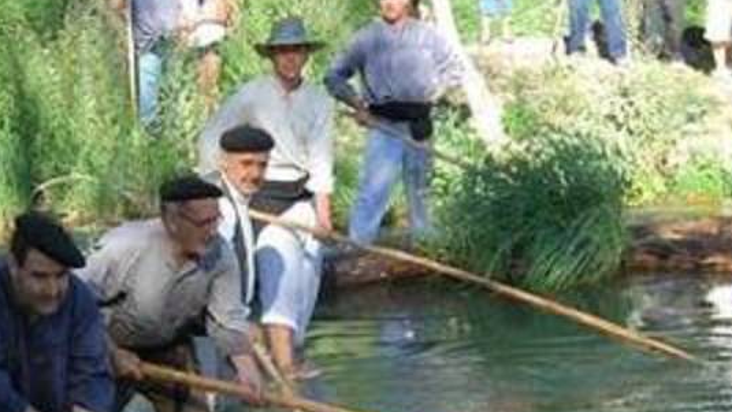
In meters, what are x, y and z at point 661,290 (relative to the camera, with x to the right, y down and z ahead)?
(1.77, 0.51, 13.40)

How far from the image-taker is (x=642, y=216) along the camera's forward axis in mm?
15945

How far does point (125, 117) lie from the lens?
17.9 meters

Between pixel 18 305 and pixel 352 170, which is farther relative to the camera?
pixel 352 170

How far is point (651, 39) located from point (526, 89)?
3.19 metres

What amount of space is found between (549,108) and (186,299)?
891 centimetres

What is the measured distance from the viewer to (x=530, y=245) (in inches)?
529

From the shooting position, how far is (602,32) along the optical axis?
20.6m

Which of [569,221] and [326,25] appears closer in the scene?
[569,221]

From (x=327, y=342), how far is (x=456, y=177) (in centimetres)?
222

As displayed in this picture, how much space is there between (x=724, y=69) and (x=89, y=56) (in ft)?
18.2

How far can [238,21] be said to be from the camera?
1900cm

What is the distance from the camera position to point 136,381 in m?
8.38

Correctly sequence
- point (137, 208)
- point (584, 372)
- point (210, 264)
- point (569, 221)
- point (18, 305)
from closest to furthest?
point (18, 305)
point (210, 264)
point (584, 372)
point (569, 221)
point (137, 208)

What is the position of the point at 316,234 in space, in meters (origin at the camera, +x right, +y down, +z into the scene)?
(-0.23, 0.13, 10.21)

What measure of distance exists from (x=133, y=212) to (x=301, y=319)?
6.52m

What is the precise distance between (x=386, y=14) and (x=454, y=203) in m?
1.32

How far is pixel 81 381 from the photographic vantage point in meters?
7.26

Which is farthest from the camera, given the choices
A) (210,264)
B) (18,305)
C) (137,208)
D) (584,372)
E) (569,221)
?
(137,208)

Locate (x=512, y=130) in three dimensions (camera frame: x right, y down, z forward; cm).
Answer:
(114, -59, 1740)

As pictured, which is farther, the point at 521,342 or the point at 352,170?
the point at 352,170

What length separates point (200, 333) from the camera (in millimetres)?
8619

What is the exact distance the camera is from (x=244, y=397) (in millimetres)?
8099
